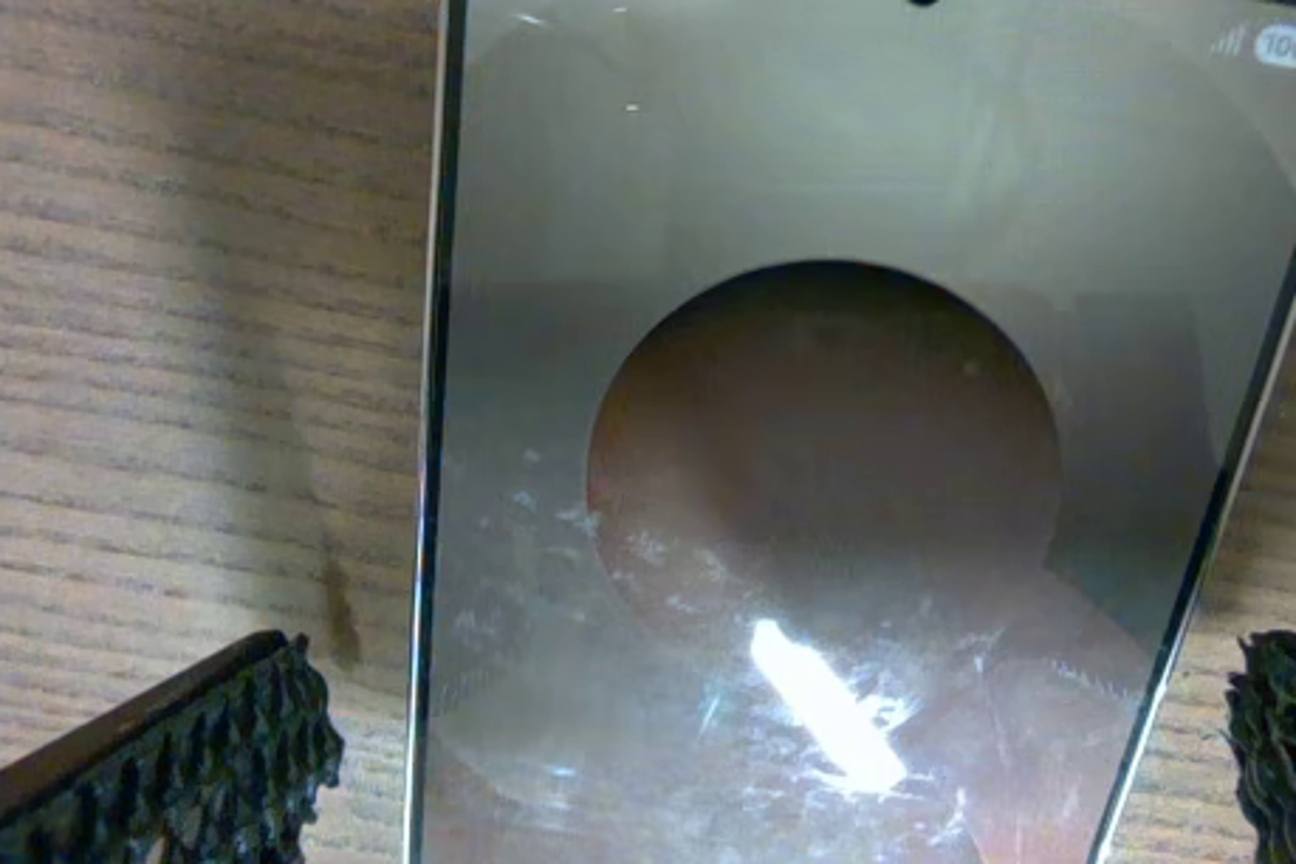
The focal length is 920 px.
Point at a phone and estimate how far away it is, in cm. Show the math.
Location: (888, 165)
Edge pixels: (428, 361), (1256, 412)
Apparent span = sqrt((1256 - 428)^2 + (412 - 361)^2) = 830 px
Real span ≈ 8.4 cm
Distance from the camera = focal length * real span / apparent span = 920 * 8.4 / 830 = 9.3 cm
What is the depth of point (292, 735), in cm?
9.1
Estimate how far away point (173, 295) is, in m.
0.088
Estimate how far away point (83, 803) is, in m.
0.066
